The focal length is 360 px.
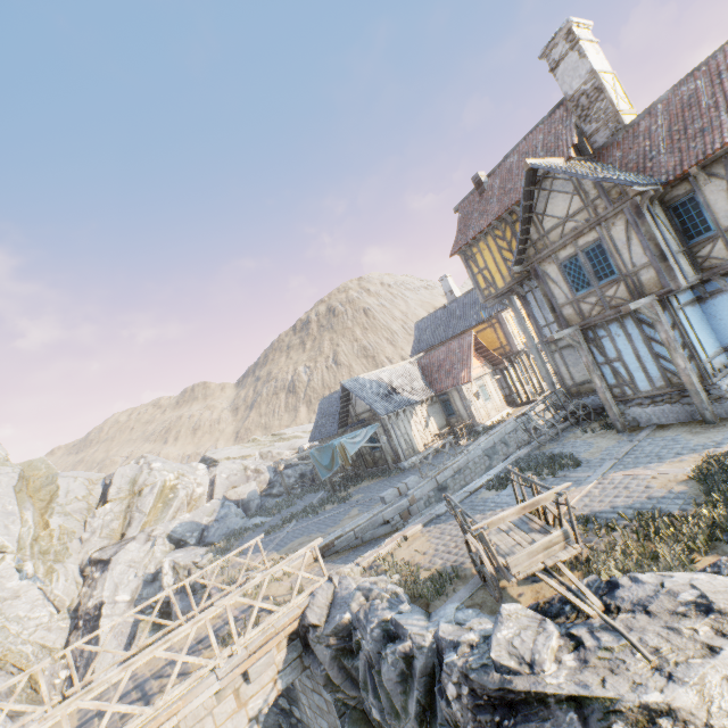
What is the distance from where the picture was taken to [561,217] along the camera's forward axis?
1287 centimetres

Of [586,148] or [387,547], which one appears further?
[586,148]

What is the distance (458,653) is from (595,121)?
17.6 meters

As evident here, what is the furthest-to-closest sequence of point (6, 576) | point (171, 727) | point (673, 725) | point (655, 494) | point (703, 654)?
point (6, 576) > point (655, 494) > point (171, 727) > point (703, 654) > point (673, 725)

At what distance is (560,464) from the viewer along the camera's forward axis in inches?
460

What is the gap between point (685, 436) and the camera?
10.5 meters

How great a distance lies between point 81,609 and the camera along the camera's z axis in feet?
65.8

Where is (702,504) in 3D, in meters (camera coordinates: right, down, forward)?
(6.37, 2.64, 6.85)

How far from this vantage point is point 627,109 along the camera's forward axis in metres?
13.5

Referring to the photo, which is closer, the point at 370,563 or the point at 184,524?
the point at 370,563

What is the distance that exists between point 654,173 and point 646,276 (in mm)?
3207

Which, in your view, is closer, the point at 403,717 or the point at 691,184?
the point at 403,717

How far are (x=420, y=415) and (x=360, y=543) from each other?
11.3 meters

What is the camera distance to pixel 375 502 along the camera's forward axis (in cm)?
1709

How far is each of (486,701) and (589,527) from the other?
448 centimetres

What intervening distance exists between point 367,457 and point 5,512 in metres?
22.0

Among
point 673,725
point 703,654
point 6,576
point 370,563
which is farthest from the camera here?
point 6,576

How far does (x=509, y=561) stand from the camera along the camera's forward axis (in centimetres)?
600

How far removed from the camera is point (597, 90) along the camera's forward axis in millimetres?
13531

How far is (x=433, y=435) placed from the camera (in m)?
23.1

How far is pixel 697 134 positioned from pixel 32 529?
35.8 m

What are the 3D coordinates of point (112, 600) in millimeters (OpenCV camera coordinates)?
(-13703, 12837, 19797)

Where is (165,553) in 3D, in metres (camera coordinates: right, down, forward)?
(-12.22, 11.66, 22.41)
